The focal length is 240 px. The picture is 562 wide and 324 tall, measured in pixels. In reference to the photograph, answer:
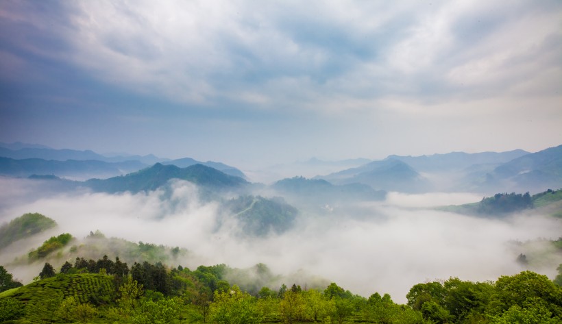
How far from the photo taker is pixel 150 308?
50.7 meters

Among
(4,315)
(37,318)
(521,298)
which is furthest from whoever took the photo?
(37,318)

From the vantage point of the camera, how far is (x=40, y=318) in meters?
72.7

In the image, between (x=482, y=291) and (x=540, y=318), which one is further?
(x=482, y=291)

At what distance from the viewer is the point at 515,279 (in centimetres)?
5219

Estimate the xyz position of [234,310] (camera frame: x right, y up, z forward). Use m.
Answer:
(-10.50, -33.26, 54.09)

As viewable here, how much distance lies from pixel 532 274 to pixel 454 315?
117ft

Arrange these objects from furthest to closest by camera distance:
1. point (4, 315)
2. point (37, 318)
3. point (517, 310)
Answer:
point (37, 318) → point (4, 315) → point (517, 310)

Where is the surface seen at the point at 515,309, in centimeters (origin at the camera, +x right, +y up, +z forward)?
(4031, -2542, 4153)

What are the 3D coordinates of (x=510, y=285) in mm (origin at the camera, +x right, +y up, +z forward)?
(49464, -26685, 52031)

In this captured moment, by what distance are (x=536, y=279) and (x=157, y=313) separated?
3081 inches

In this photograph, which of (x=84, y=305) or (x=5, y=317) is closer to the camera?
(x=5, y=317)

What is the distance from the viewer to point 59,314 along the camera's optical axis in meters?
71.4

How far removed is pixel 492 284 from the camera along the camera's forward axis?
74.7 m

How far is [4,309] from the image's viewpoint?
6262 cm

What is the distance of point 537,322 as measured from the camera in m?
39.0

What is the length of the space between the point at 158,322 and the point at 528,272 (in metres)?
78.4

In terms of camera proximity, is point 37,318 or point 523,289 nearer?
point 523,289

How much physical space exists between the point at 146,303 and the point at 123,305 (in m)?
36.3

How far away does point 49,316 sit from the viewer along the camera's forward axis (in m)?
72.9

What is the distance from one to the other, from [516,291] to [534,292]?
9.75ft

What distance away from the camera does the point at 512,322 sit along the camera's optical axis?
3903 cm

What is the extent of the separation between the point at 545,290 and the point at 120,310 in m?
113
